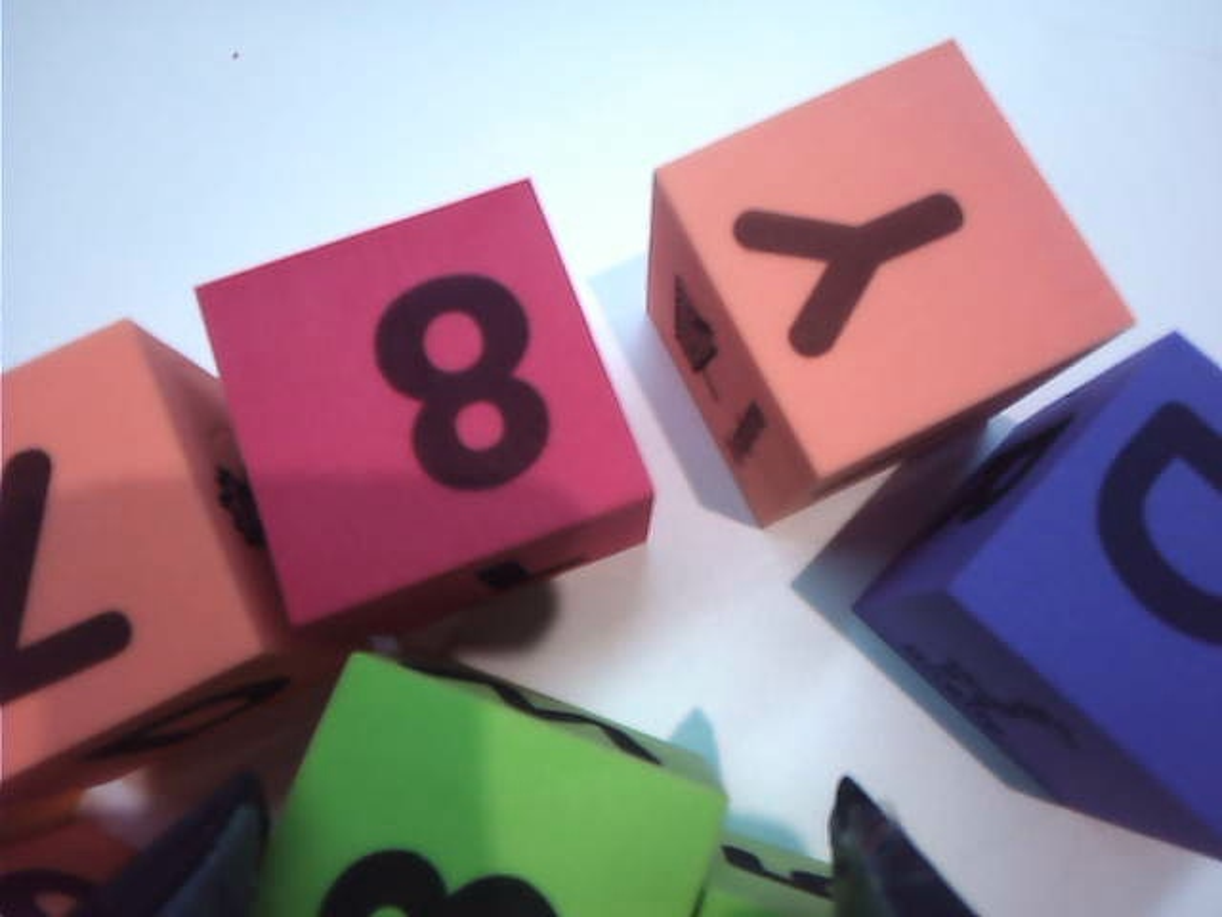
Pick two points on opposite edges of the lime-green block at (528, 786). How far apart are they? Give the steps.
True size ≈ 5.1 cm
Edge pixels: (293, 786), (707, 786)
Size in the image = 707 - 293 = 414 px
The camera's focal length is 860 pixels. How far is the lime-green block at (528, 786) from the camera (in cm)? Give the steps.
Depth = focal length × true size / size in the image = 860 × 5.1 / 414 = 10.6 cm
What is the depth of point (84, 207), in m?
0.176
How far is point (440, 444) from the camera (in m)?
0.115
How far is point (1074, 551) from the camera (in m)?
0.112
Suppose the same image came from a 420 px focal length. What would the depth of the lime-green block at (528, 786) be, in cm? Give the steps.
Depth = focal length × true size / size in the image = 420 × 5.1 / 414 = 5.2 cm
